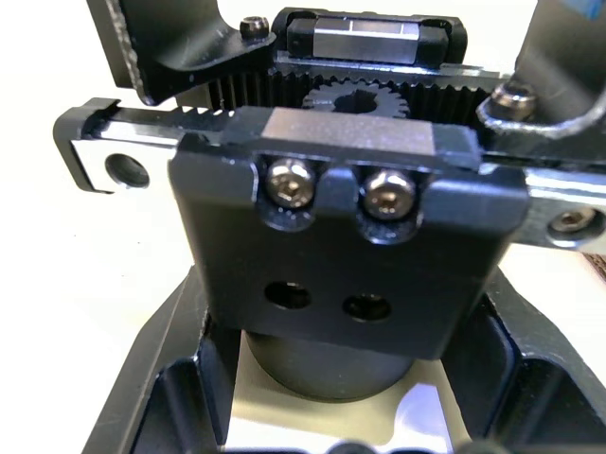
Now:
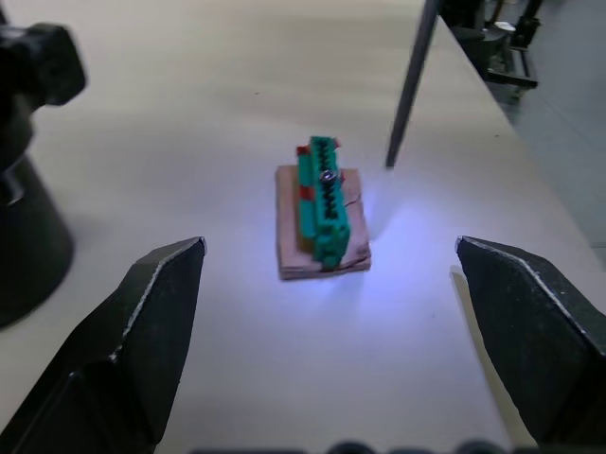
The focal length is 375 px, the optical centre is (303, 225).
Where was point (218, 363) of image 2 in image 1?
out of view
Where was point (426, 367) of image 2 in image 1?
out of view
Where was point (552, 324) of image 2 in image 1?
on the gripper
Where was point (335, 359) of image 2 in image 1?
out of view
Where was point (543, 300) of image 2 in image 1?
on the gripper
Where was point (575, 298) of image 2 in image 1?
on the gripper
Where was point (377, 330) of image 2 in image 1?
out of view
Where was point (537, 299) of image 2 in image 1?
on the gripper
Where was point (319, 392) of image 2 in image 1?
out of view
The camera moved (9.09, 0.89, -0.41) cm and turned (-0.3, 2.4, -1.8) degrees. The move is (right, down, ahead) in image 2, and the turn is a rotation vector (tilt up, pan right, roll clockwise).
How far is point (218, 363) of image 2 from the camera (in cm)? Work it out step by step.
In image 1: out of view, so can't triangulate
Estimated depth ≈ 8.6 cm
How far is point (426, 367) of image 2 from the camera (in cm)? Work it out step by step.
In image 1: out of view, so can't triangulate
Estimated depth ≈ 8.8 cm
